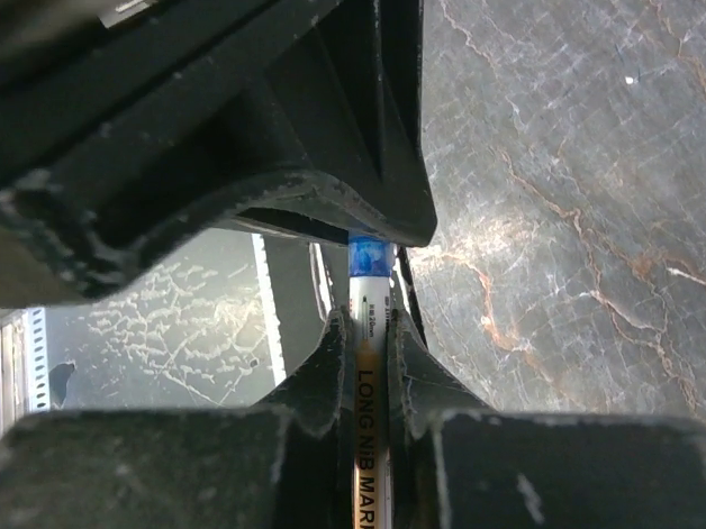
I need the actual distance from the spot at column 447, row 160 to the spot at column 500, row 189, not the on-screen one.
4.3 cm
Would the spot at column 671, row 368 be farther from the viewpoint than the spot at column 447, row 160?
nope
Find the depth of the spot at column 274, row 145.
6.8 cm
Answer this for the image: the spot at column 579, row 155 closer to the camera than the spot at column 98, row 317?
yep
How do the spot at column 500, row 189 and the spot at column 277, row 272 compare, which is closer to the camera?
the spot at column 500, row 189
